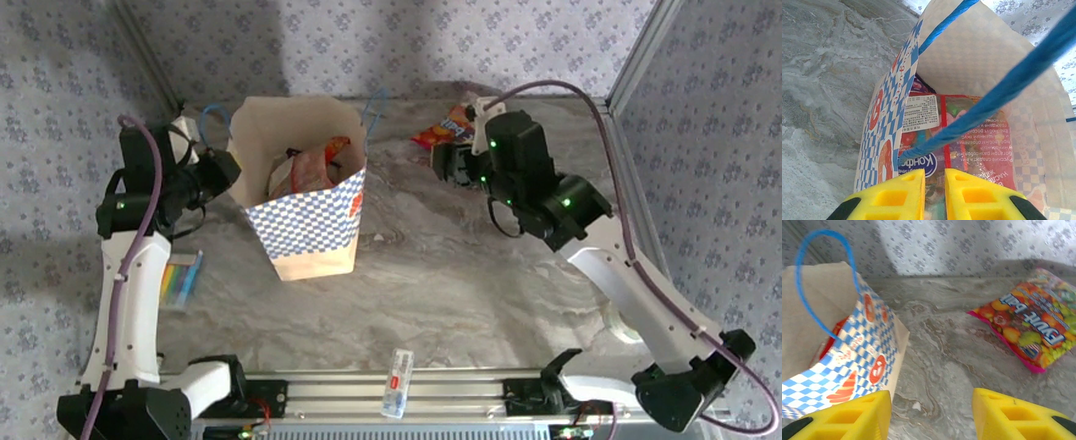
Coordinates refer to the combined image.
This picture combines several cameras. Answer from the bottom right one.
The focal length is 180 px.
depth of the glossy fruit-print snack packet located at (1030, 328): 0.380 m
the glossy fruit-print snack packet located at (1030, 328) horizontal offset from tool tip: 0.215 m to the right
